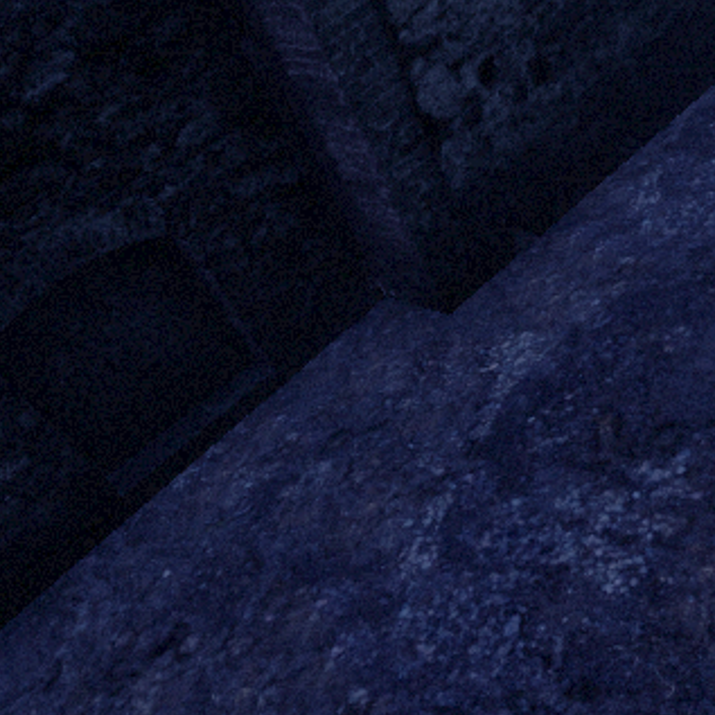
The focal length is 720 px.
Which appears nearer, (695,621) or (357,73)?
(695,621)

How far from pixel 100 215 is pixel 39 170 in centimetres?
37

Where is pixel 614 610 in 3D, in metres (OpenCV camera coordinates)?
(1.09, 1.06, 2.80)

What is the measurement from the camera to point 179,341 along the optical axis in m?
5.57

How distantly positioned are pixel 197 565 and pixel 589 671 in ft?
8.51

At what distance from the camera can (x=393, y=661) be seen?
3.13 meters

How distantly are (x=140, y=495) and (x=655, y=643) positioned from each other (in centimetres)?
375

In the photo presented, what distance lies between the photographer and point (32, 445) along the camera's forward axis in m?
4.78

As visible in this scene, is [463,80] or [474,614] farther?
[463,80]

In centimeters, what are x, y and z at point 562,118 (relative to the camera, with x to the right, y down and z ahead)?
(154, -170, 553)

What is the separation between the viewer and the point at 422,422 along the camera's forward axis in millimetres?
4474

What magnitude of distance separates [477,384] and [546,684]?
7.12ft

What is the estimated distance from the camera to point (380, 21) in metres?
4.64

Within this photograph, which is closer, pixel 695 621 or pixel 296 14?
pixel 695 621

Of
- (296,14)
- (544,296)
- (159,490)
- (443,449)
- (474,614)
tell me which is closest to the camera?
(474,614)

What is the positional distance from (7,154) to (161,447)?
2.04 m

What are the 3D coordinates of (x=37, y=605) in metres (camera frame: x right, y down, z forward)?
(-2.09, 1.67, 4.87)

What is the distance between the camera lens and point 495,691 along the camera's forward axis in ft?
9.07

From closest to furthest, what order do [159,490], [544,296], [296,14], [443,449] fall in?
[443,449], [296,14], [544,296], [159,490]

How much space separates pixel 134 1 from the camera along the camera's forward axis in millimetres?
4695

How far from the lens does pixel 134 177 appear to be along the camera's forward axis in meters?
4.85

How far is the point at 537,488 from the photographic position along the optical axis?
3.57 meters

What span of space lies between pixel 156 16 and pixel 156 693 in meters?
3.81
